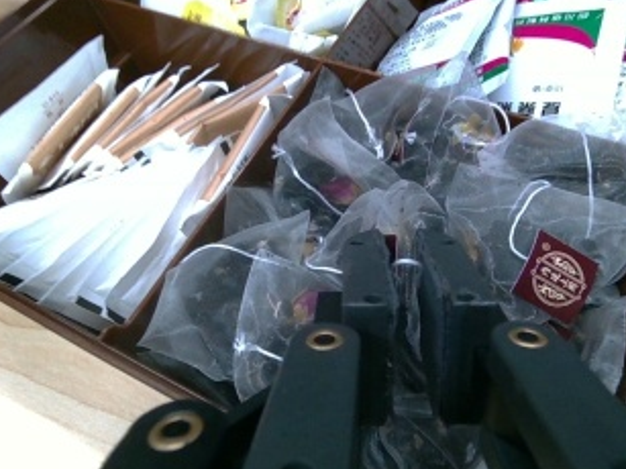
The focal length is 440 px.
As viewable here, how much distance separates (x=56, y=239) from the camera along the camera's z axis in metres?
0.148

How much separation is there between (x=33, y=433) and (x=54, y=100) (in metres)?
0.131

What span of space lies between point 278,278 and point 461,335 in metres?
0.067

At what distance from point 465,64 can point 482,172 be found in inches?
2.00

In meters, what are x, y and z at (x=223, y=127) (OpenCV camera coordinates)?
(-0.031, -0.038, 0.162)

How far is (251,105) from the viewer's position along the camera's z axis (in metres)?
0.165

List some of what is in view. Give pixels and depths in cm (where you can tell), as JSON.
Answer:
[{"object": "dark red paper tag", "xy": [553, 276], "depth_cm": 11.5}, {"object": "clear mesh tea bags", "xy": [549, 162]}, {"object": "tea bag", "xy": [392, 219], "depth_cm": 11.2}]

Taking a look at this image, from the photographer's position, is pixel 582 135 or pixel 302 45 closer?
pixel 582 135

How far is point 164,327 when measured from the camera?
0.125 metres

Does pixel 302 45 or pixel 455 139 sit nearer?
pixel 455 139

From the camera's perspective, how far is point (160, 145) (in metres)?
0.161

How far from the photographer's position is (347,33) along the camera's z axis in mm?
186

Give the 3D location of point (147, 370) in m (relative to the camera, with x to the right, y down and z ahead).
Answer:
(-0.046, 0.038, 0.130)

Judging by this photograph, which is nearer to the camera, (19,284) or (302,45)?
(19,284)

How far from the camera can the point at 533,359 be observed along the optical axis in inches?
2.40

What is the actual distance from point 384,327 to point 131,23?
198 millimetres

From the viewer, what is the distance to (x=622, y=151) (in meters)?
0.132

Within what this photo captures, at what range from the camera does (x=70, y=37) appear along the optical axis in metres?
0.208
